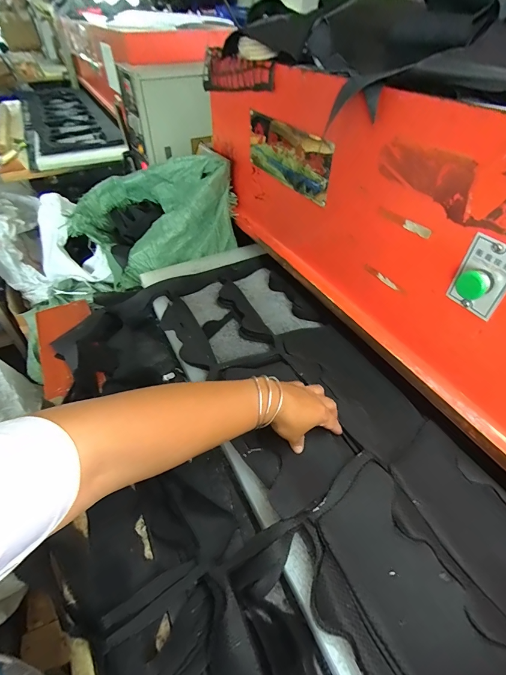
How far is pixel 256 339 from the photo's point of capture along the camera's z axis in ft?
2.221

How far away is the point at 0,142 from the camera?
4.312ft

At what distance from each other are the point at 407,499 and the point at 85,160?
1.635 metres

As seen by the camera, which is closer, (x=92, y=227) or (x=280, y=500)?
(x=280, y=500)

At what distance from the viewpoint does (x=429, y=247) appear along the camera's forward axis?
1.503 feet

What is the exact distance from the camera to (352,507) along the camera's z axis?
42.8 cm

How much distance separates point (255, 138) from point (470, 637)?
34.51 inches

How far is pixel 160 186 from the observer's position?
2.954 ft

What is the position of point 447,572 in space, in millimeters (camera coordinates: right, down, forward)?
(220, 265, 379)

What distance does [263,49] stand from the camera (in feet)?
1.990

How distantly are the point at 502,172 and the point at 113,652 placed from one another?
2.011 ft

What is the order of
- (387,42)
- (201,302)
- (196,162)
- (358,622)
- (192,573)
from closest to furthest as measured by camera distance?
(358,622), (192,573), (387,42), (201,302), (196,162)

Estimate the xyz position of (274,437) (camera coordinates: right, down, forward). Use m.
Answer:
(0.031, 0.145, 0.487)

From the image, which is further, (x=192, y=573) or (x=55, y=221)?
(x=55, y=221)

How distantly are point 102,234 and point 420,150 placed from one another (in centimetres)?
79.8

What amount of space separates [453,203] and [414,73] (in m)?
0.147

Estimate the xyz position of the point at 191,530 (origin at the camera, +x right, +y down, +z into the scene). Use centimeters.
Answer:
(-8.4, 26.1, 45.5)

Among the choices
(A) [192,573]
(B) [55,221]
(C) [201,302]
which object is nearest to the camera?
(A) [192,573]

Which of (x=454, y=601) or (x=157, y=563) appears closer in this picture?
(x=454, y=601)

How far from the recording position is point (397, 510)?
42.4cm

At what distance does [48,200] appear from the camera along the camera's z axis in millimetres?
1254

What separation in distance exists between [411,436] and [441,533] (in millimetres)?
127

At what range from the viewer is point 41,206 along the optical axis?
1302mm
